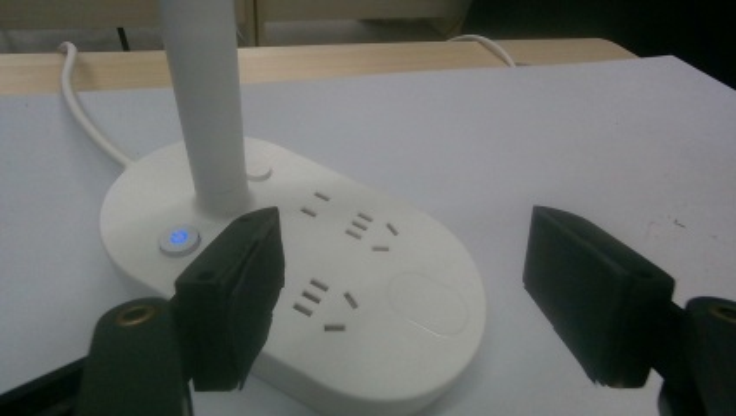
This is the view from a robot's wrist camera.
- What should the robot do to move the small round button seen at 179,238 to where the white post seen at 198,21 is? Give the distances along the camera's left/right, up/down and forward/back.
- right: 0.028 meters / up: 0.067 meters / back: 0.045 meters
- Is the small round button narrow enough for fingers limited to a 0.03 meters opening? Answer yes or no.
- yes
